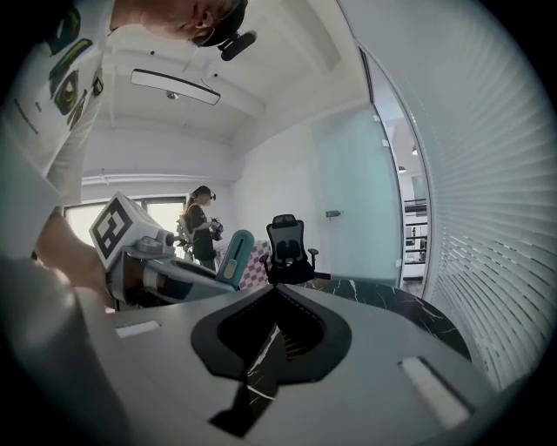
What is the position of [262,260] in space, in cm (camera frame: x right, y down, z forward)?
(-18.6, 46.3, 144.1)

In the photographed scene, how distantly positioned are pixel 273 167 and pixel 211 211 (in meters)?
1.776

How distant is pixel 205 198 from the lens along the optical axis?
1.642m

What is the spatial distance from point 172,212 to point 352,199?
336.0cm

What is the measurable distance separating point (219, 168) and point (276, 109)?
1812 mm

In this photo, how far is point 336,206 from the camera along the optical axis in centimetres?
165.3

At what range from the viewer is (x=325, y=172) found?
5.557 ft

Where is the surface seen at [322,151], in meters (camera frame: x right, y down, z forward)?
(0.610, -0.964, 1.669)

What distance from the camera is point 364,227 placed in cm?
146.3

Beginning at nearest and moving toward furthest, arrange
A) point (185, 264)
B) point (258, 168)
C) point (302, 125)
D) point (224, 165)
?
point (185, 264)
point (302, 125)
point (258, 168)
point (224, 165)

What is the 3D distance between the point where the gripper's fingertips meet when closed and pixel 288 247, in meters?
1.732

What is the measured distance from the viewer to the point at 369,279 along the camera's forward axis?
145.9 cm

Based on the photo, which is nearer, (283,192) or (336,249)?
(336,249)

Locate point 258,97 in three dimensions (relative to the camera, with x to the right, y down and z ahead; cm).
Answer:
(-40.5, -247.7, 208.6)

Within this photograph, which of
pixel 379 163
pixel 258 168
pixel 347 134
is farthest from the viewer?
pixel 258 168

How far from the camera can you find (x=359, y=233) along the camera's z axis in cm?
150.2

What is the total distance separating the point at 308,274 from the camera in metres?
1.324

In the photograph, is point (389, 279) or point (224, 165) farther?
point (224, 165)

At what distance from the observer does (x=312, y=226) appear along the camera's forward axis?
6.283ft

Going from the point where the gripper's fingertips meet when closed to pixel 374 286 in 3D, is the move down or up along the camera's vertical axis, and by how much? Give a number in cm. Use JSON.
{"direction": "down", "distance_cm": 25.2}

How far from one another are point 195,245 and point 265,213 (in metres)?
1.396

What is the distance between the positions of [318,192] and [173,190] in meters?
2.820

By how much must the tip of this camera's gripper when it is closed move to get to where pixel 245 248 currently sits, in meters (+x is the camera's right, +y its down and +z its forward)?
(-0.032, -0.019, 0.045)

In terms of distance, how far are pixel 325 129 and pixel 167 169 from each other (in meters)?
2.621

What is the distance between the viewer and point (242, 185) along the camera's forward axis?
9.431ft

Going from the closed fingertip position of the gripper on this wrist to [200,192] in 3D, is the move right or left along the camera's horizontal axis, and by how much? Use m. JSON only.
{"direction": "left", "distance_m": 1.047}

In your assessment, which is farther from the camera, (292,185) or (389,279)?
(292,185)
